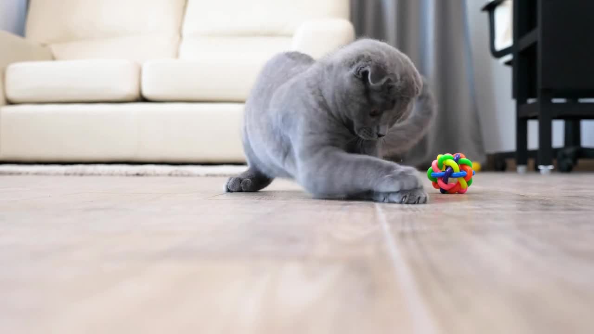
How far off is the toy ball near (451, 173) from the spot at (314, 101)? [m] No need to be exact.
0.23 m.

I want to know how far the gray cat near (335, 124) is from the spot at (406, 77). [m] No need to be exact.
0.11 m.

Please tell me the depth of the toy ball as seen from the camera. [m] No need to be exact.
1.08 m.

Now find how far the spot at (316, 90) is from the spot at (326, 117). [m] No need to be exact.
0.04 m.

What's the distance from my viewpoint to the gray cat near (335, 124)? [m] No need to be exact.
1.00 m.

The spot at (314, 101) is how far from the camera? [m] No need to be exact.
1.00 m.

